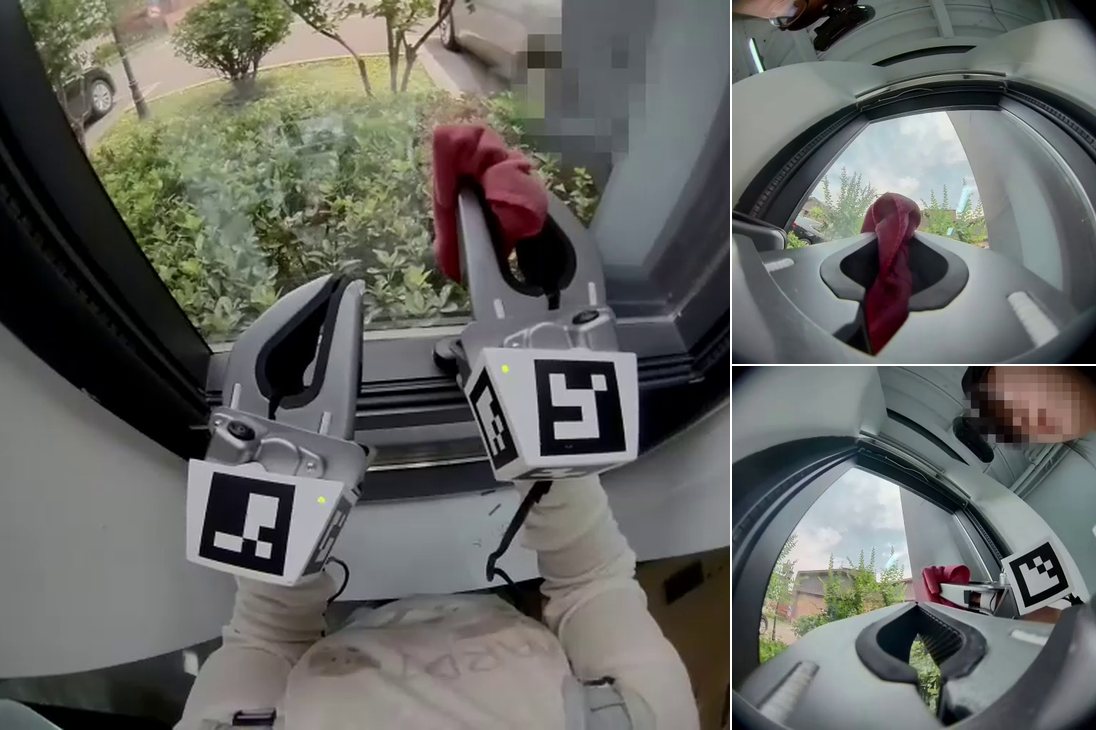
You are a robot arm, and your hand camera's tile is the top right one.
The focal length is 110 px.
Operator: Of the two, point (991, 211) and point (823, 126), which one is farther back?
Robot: point (991, 211)
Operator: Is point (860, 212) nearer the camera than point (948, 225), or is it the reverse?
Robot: point (948, 225)
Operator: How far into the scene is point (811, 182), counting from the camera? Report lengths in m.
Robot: approx. 0.22m
